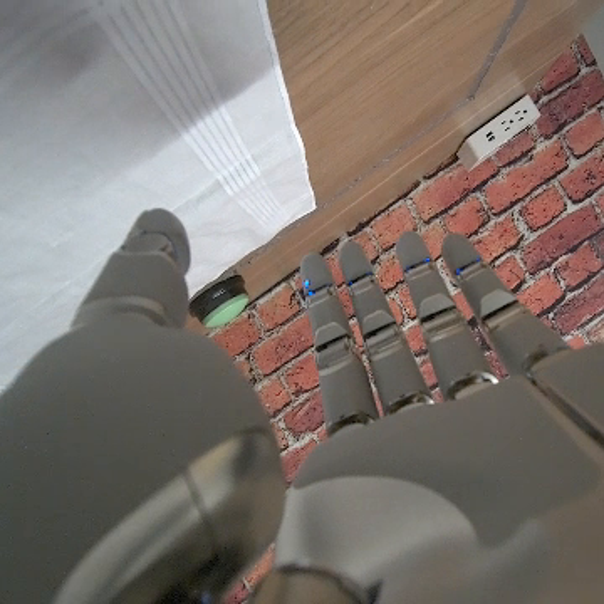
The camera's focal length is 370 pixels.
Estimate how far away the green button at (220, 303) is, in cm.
49.3
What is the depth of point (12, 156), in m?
0.158
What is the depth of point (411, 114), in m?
0.415
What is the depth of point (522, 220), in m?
0.782
